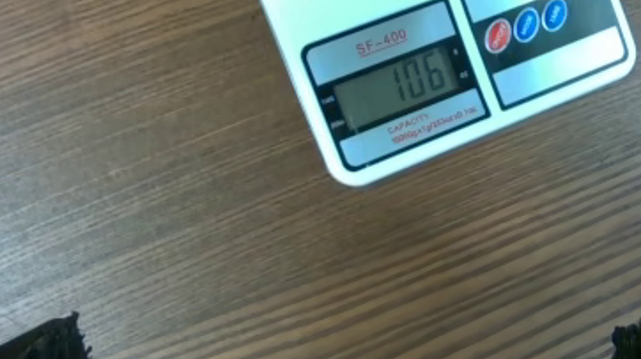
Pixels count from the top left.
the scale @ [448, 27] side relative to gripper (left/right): right
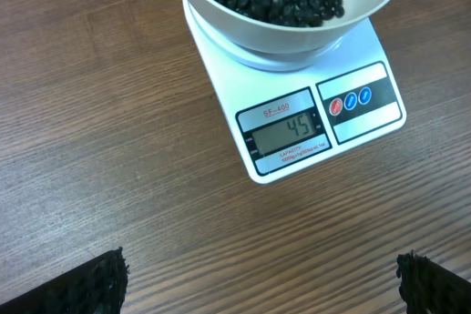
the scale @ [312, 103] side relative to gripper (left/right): right
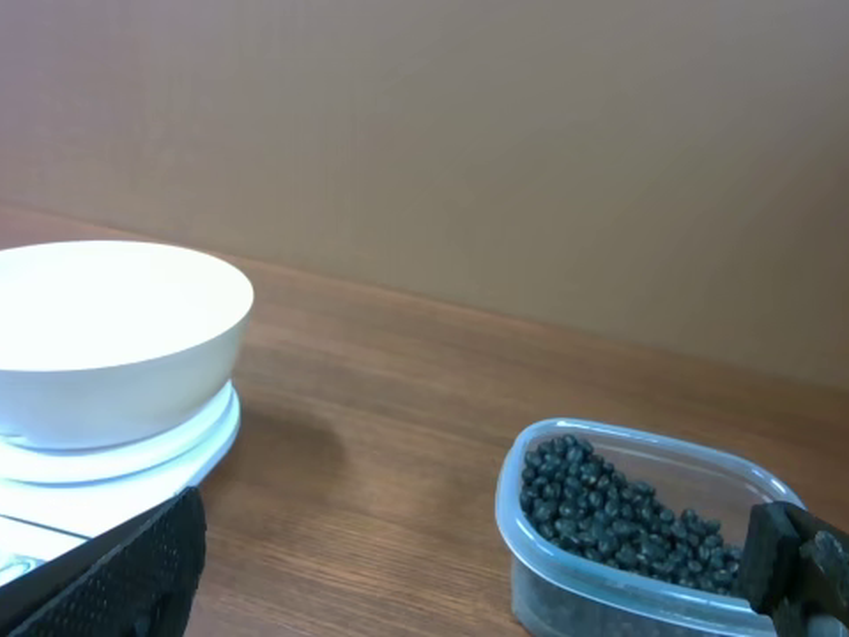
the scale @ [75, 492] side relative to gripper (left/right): left
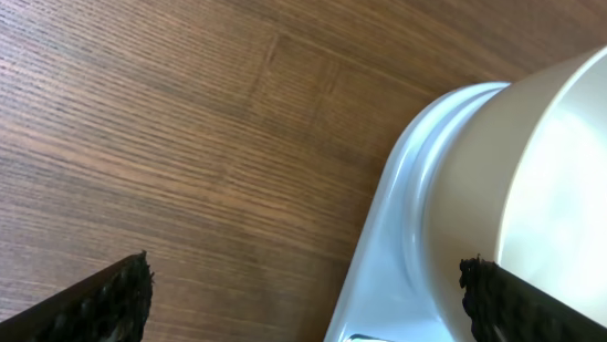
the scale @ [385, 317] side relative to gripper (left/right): right
